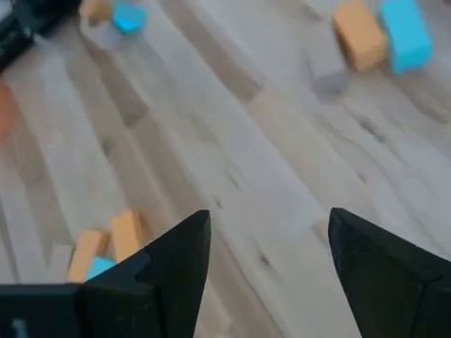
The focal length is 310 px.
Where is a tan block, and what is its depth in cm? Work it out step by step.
Location: (126, 224)
Edge pixels: (113, 238), (143, 233)
Size in pixels = √((143 - 113)² + (238 - 233)²) = 30 px
Physical size ≈ 3.5 cm
Depth = focal length × physical size / size in pixels = 310 × 3.5 / 30 = 36.2 cm
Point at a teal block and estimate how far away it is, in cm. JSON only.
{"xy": [412, 46], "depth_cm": 26.4}
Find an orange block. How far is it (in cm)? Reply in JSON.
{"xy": [364, 38], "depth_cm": 28.1}
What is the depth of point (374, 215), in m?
0.265
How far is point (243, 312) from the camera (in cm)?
28.0
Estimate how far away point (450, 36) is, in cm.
28.4
